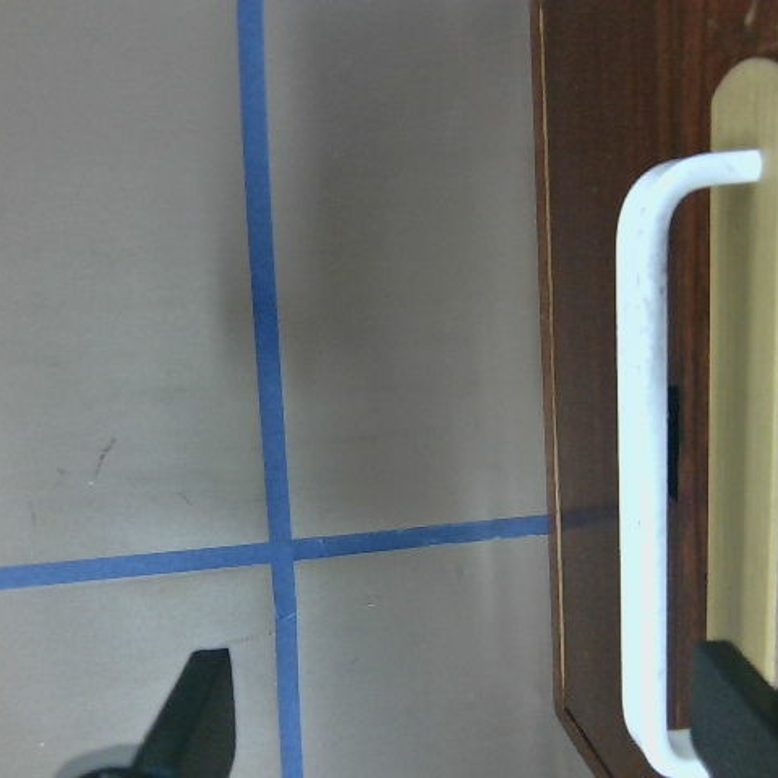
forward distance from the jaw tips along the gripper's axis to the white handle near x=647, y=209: 2.8 centimetres
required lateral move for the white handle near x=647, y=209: Right
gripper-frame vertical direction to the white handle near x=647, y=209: Up
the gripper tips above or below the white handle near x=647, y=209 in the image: Below
